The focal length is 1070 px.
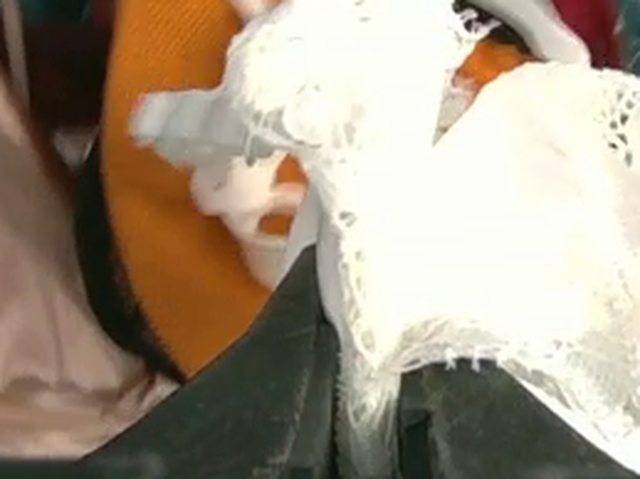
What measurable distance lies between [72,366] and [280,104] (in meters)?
0.227

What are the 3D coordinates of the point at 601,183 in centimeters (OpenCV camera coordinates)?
(3.3, -0.7, 12.3)

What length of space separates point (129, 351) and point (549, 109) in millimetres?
191

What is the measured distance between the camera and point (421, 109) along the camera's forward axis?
0.383ft

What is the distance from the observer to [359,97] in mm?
114

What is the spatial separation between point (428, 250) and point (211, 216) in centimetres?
15.8

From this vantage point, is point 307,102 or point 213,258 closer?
point 307,102

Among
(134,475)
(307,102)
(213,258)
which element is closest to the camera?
(134,475)

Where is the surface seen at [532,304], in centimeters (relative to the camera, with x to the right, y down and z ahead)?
(2.4, 0.7, 11.9)

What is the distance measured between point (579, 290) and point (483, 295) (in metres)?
0.013

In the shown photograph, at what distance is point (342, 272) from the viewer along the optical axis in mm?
112

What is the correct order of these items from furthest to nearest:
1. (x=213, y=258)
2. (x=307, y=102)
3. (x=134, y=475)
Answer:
(x=213, y=258), (x=307, y=102), (x=134, y=475)

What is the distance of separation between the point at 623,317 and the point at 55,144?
23.3cm

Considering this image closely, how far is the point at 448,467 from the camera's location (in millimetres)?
75

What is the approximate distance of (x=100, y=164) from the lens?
0.902 ft

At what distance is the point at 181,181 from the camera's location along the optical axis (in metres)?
0.270

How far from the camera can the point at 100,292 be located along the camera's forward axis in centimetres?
28.5

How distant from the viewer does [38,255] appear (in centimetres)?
32.3

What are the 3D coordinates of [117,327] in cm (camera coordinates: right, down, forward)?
(-5.3, 2.2, 28.7)

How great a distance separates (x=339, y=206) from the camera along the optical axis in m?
0.113

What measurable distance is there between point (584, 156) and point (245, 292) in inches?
6.36
